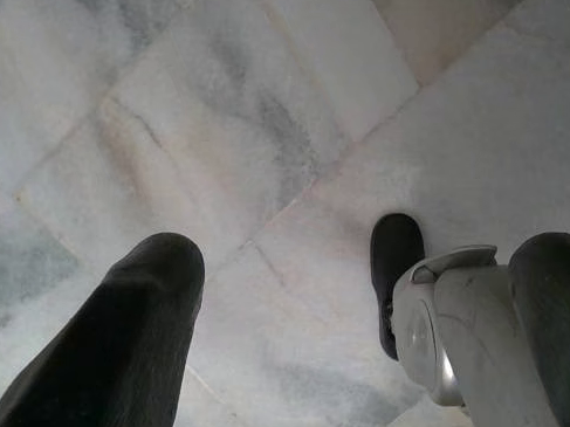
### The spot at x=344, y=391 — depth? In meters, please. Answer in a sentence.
The distance between the lens and the spot at x=344, y=391 is 0.628 meters.

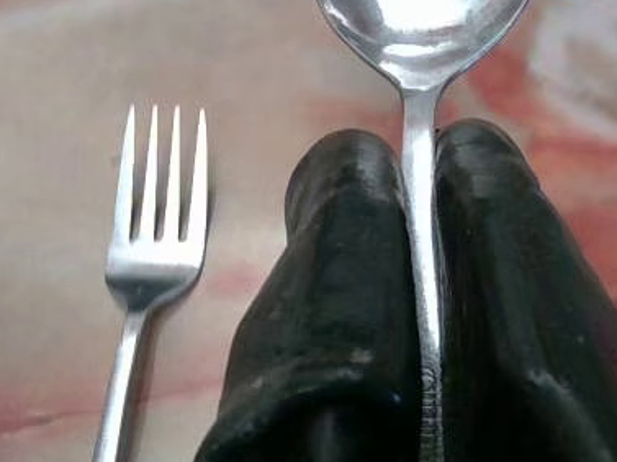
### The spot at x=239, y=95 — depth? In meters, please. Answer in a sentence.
The distance between the lens and the spot at x=239, y=95 is 0.222 meters.

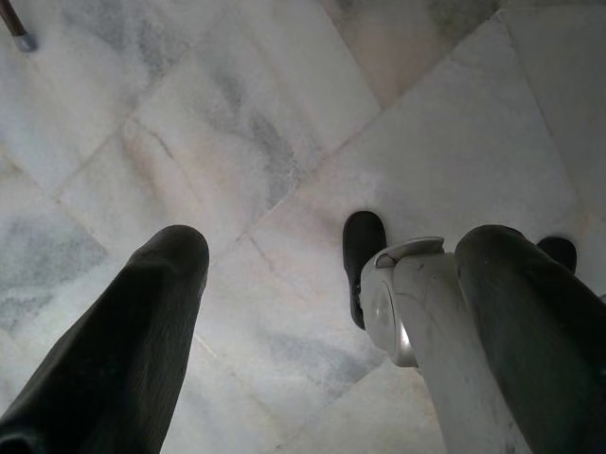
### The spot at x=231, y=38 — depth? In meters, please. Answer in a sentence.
The distance between the lens and the spot at x=231, y=38 is 0.611 meters.

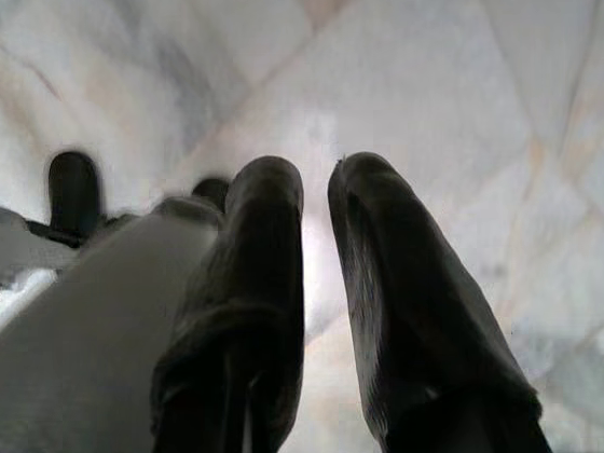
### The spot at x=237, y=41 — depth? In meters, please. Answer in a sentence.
The distance between the lens and the spot at x=237, y=41 is 0.584 meters.

